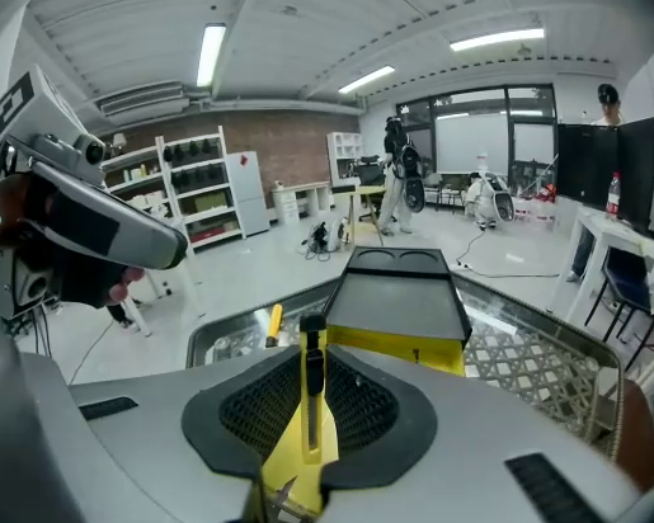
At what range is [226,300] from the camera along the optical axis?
157.1cm

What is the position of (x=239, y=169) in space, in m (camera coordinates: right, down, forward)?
(-1.481, -1.572, 2.837)

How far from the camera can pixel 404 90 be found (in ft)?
10.991

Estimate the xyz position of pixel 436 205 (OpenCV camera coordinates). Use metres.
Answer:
(2.345, -1.178, 3.712)

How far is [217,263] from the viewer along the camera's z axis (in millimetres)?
2332

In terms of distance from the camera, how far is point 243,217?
3.147 meters

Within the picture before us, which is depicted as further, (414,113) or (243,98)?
(414,113)

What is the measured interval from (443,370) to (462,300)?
0.206 m

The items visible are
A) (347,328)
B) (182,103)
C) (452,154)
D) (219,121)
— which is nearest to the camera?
(347,328)

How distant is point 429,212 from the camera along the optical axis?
139.67 inches

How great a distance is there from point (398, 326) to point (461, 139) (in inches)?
188.93

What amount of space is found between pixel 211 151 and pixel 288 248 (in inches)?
80.66

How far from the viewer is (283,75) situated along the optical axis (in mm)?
2505

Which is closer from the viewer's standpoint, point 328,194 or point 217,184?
point 217,184

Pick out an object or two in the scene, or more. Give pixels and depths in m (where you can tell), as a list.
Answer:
- yellow utility knife [313, 400]
- box [399, 347]: 0.267 m

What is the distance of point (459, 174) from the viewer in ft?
11.490

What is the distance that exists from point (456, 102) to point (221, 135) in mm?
4648

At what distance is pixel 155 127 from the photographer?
2.150 meters
